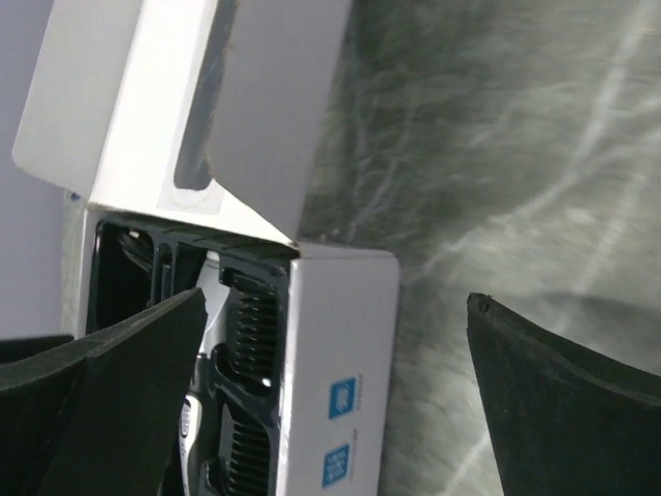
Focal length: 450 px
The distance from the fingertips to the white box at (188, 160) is 5.5 inches.
